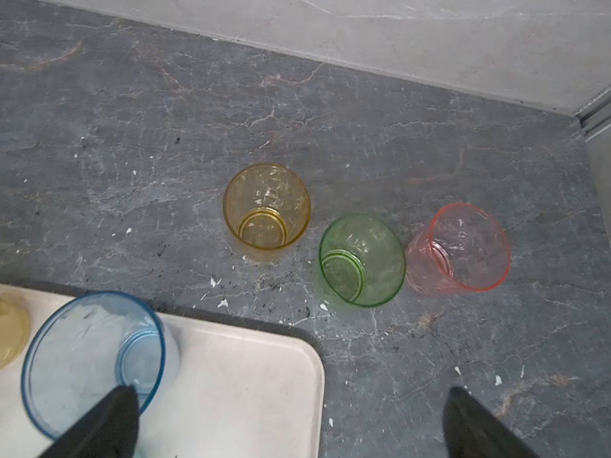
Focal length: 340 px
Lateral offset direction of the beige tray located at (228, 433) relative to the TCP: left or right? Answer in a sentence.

Relative to my fingers, the beige tray located at (228, 433) is on my left.

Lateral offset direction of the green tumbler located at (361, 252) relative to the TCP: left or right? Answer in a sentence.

Relative to my fingers, the green tumbler located at (361, 252) is on my right.

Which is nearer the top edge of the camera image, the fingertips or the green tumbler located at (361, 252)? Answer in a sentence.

The green tumbler located at (361, 252) is nearer the top of the camera image than the fingertips.

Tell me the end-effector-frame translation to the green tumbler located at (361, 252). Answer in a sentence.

The gripper should go 0.074 m to the right, 0.132 m down and 0.267 m forward.

